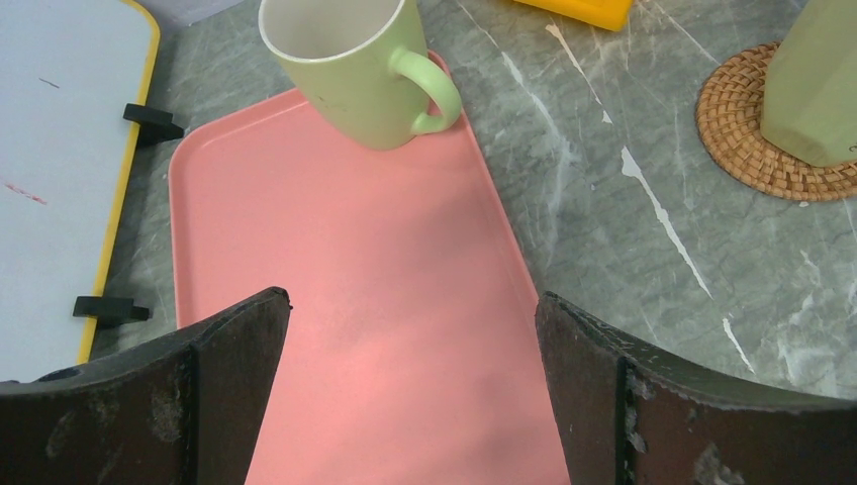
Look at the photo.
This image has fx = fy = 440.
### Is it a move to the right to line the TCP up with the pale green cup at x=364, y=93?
No.

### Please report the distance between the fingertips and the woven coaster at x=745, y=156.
Around 22.4 centimetres.

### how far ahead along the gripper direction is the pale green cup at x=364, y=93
Around 12.7 centimetres.

